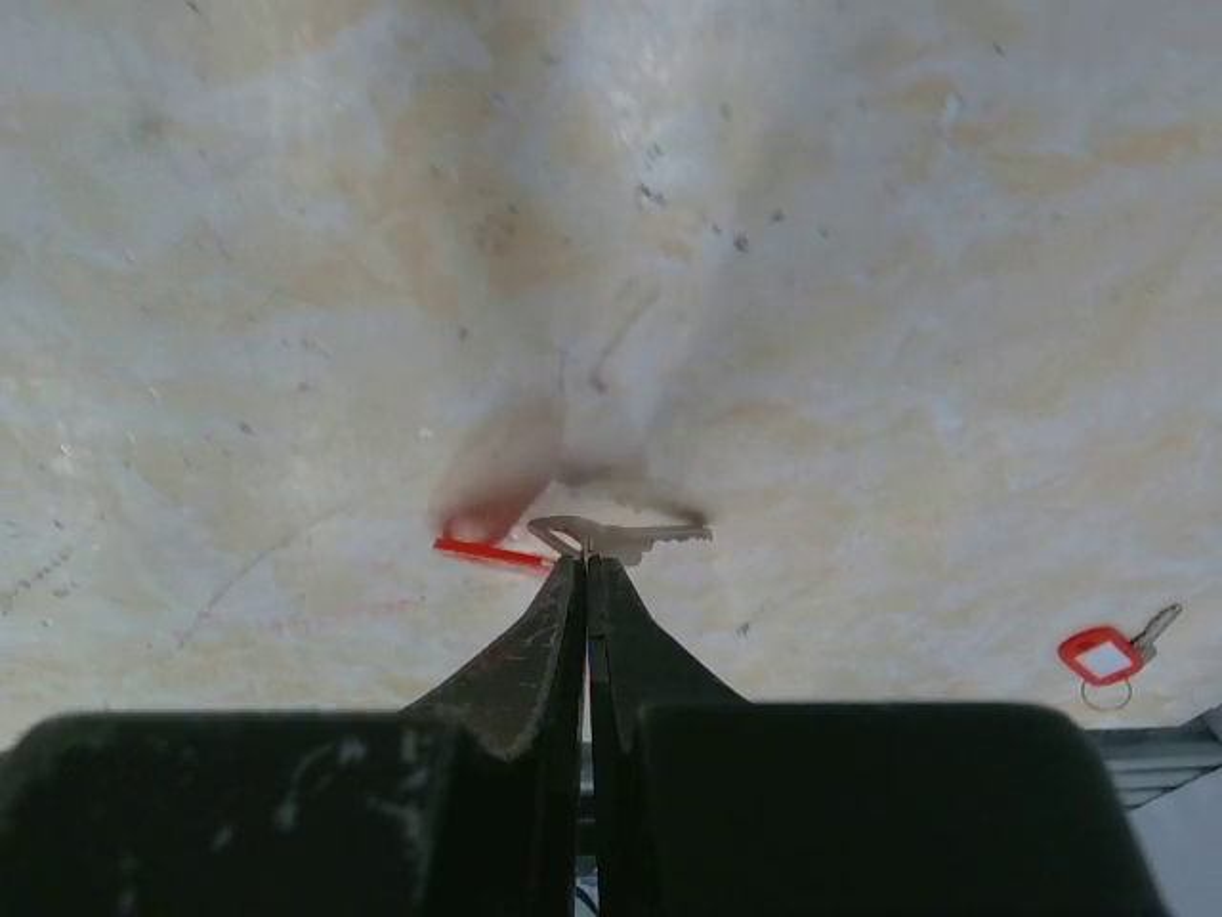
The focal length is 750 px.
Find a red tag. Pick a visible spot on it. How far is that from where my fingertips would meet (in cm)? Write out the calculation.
Where the fingertips would meet: pixel (592, 566), depth ≈ 14.9 cm
Red tag: pixel (1100, 654), depth ≈ 29.0 cm
Forward = object depth − fingertip depth = 29.0 − 14.9 = 14.1 cm
Right of the fingertips ≈ 19.6 cm
Down from the fingertips ≈ 5.4 cm
Straight-line distance = √(forward² + right² + down²) = √(14.1² + 19.6² + 5.4²) = 24.7 cm
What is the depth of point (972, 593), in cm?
24.5
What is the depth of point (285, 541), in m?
0.179
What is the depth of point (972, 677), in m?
0.296
